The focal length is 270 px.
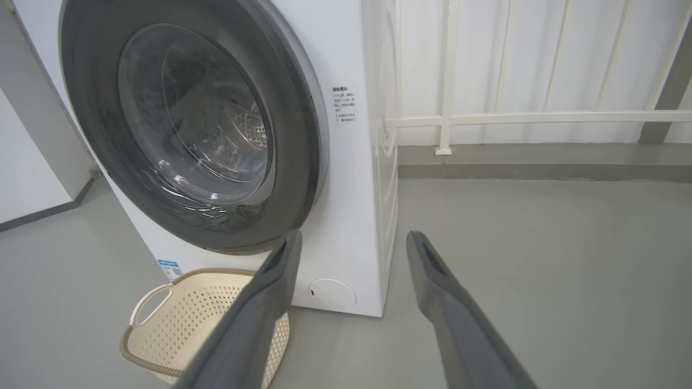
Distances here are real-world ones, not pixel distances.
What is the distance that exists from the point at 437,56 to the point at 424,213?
0.618 metres

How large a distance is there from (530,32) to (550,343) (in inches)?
40.48

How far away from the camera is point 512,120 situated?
1.074 meters

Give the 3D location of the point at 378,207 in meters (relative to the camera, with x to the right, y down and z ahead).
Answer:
(0.057, 0.025, 0.461)

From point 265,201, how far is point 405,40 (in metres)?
0.922

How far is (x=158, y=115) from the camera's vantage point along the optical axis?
1.654 feet

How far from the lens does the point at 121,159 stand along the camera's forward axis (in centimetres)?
49.1

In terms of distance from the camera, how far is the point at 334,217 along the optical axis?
461mm

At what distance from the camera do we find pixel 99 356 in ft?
1.864

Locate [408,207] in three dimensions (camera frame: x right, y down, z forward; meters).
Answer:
(0.237, 0.051, 0.995)

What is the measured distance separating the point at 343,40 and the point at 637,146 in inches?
57.31

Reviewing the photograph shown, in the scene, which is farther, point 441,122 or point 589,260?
point 441,122

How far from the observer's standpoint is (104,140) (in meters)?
0.467

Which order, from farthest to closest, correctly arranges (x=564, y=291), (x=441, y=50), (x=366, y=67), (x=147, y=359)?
(x=441, y=50) → (x=564, y=291) → (x=147, y=359) → (x=366, y=67)

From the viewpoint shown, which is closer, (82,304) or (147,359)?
(147,359)

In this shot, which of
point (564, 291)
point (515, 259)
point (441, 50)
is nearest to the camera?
point (564, 291)

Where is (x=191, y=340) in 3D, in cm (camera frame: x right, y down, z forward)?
(-35.3, 33.5, 59.4)

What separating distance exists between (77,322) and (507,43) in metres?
1.615

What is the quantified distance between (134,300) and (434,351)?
31.03 inches

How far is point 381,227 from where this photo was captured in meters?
0.492

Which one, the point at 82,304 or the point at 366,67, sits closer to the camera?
the point at 366,67

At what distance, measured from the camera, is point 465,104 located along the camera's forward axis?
110.9cm

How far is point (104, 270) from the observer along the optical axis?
85.2 cm
